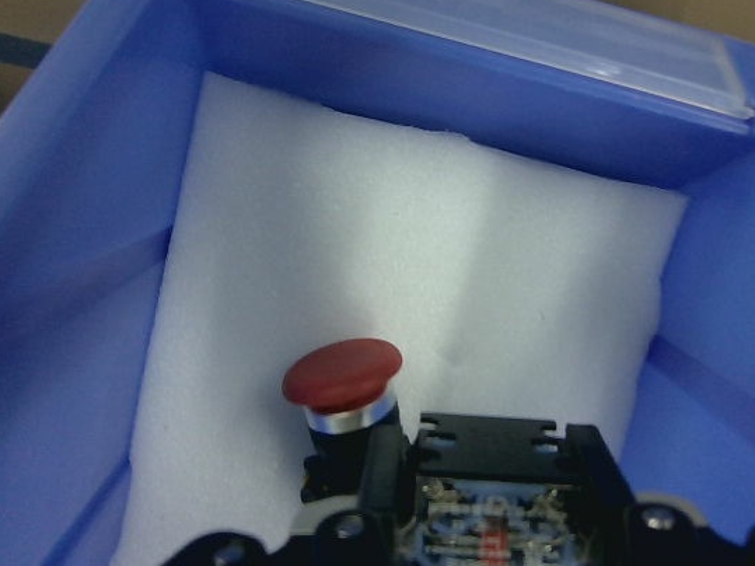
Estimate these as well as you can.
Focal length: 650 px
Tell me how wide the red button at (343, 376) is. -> 3.7 centimetres
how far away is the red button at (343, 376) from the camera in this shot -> 19.8 centimetres
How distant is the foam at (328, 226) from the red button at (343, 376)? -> 5.2 centimetres
